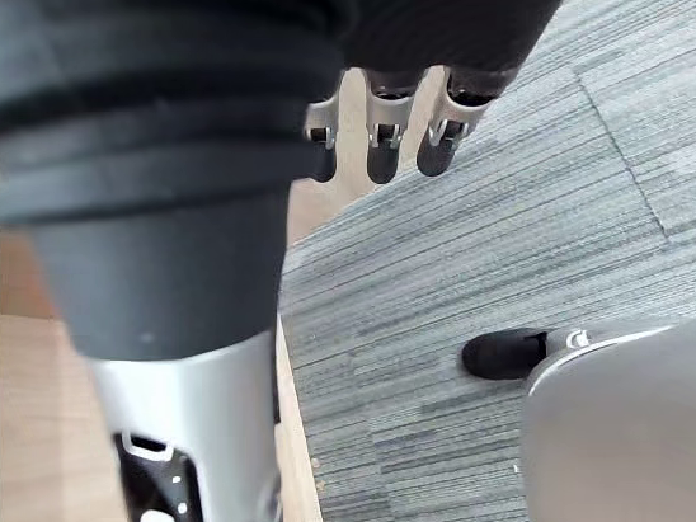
depth diff the spot at (413, 457) - the spot at (334, 6) (inches) = 20.8
the spot at (428, 484) depth beyond the spot at (262, 493) (inches) = 19.6
the spot at (509, 235) z-depth (inches) = 23.9
closer to camera (the spot at (435, 286) vs the spot at (381, 111)) = spot at (381, 111)
